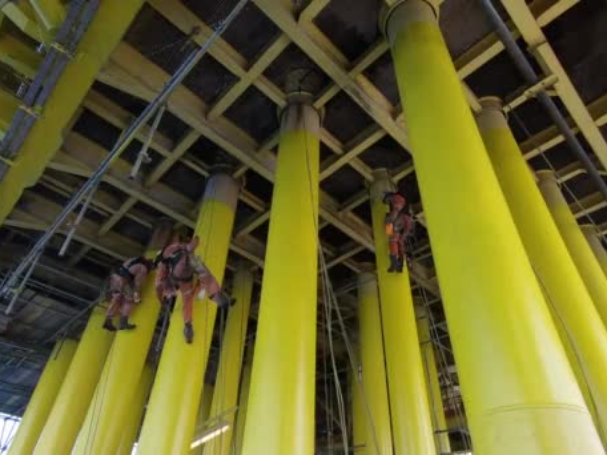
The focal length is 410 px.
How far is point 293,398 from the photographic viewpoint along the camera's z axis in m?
3.47

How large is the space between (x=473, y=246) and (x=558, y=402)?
0.97 meters

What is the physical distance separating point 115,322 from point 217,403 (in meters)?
2.50

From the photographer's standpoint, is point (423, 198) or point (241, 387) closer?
point (423, 198)

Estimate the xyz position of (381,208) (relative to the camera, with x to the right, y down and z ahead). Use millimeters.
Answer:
(1348, -334, 7088)

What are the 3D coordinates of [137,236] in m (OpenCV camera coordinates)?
(-3.67, 0.19, 9.18)

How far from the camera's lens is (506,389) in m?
2.09

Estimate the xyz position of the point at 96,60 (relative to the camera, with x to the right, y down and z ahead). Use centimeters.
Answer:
(-259, -209, 520)

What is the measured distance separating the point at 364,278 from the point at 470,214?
267 inches

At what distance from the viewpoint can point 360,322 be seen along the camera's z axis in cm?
901

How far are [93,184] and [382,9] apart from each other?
14.8ft

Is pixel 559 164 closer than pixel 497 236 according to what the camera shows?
No

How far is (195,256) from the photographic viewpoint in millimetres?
5255

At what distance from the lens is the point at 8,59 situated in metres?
5.19

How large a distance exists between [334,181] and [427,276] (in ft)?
11.8

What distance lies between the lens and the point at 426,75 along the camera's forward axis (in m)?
3.66

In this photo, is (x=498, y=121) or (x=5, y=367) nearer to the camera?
(x=498, y=121)

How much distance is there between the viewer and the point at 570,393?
207 cm

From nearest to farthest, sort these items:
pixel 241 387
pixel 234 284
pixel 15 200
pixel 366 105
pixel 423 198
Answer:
pixel 423 198 → pixel 366 105 → pixel 15 200 → pixel 234 284 → pixel 241 387

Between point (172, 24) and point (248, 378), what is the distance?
30.5 ft

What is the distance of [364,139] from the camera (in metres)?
6.61

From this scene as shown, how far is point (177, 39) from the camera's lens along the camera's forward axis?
575cm

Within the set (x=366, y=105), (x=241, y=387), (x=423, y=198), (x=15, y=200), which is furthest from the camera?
(x=241, y=387)
